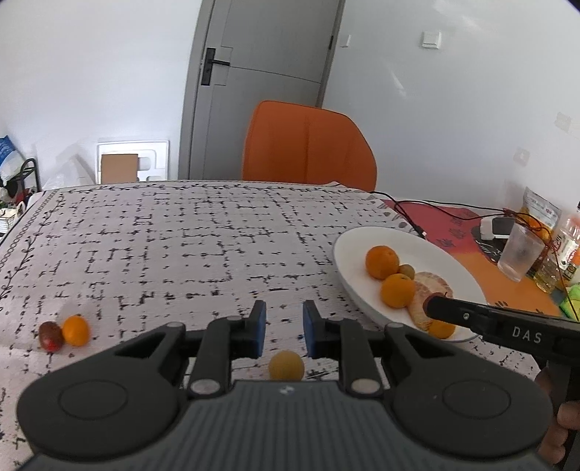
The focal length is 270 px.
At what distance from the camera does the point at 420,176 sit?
40.99 inches

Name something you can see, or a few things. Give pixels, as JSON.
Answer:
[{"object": "small yellow round fruit", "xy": [285, 365]}]

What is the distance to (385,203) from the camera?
21.69 inches

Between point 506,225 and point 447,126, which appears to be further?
point 447,126

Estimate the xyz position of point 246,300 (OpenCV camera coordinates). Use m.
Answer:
(-0.042, 0.063, 0.257)

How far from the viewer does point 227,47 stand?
1.292m

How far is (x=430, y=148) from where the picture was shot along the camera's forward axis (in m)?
0.971

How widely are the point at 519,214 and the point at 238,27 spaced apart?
1637 mm

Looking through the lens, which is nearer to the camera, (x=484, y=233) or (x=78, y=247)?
(x=78, y=247)

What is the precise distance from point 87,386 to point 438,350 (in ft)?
0.341

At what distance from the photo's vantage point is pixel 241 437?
42 millimetres

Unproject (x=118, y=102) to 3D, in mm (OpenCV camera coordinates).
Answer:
(-992, -779, 1223)

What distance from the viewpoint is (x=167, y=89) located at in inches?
51.47

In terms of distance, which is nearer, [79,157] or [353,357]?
[353,357]

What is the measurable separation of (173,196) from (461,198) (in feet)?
3.080

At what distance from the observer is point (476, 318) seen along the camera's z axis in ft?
0.474

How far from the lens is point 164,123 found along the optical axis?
140.9cm

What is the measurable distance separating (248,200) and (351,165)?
54.0 cm
